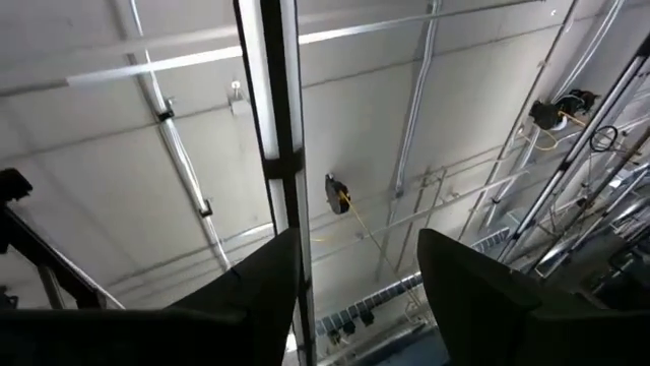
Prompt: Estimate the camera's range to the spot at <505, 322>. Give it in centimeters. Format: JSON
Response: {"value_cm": 6.1}

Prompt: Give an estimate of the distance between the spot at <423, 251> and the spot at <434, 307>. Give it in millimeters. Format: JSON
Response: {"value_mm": 16}

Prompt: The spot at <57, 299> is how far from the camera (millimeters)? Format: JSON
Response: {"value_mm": 723}

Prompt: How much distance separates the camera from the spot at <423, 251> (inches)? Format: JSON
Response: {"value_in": 3.9}

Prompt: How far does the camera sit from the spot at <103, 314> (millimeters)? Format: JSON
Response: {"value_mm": 34}

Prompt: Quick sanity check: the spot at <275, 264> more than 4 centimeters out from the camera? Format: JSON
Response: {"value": true}

